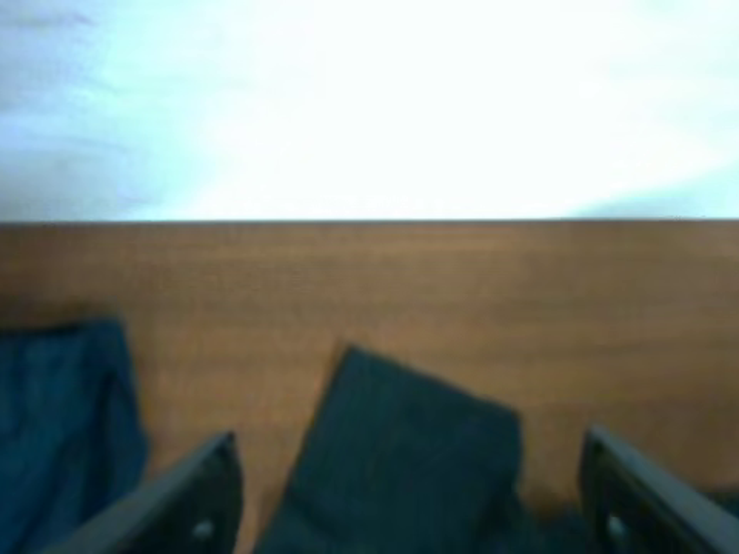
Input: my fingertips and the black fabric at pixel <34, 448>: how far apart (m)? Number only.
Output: 0.258
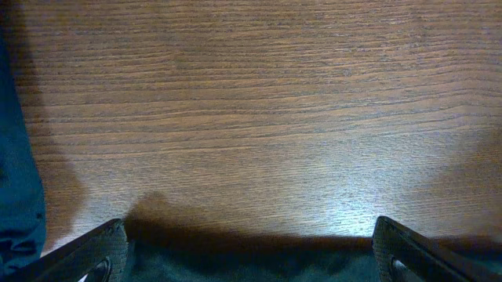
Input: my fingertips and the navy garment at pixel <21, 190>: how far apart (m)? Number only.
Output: 0.142
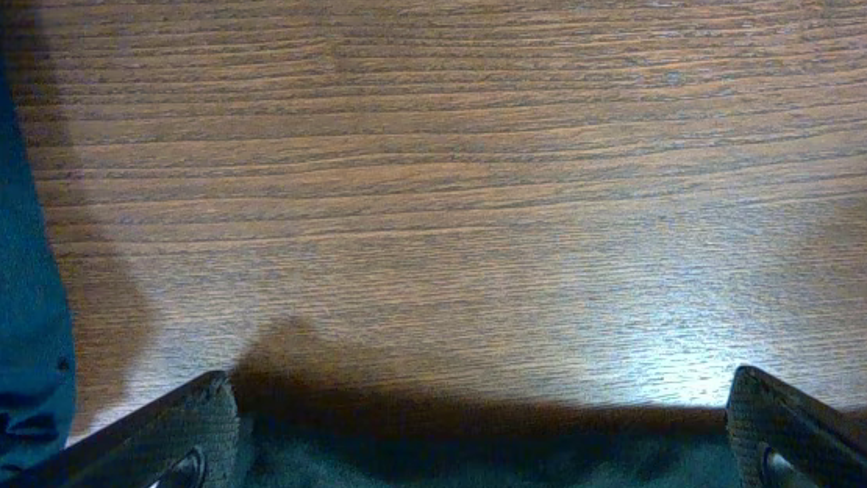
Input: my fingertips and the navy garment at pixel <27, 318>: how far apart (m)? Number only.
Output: 0.142
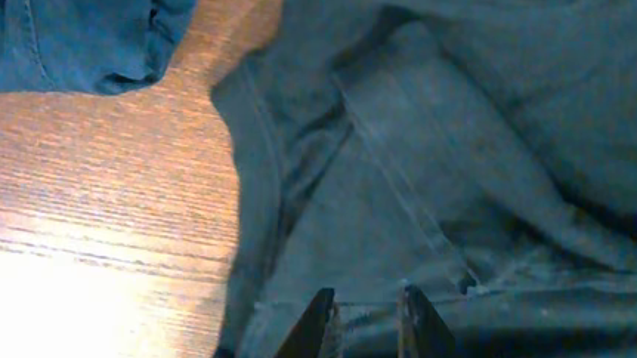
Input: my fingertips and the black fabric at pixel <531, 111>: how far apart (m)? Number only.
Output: 0.156
